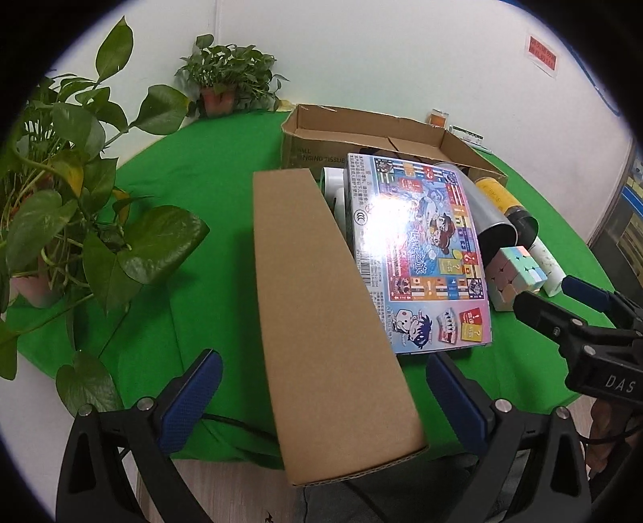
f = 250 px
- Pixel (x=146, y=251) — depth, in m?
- 0.168 m
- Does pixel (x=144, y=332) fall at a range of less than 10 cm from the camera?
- Nope
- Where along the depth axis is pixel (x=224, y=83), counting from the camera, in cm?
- 59.9 cm
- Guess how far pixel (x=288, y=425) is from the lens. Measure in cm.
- 7.9 cm
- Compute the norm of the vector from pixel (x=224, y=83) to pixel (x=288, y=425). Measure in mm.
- 937 mm
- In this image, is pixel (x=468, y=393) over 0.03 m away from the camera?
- Yep
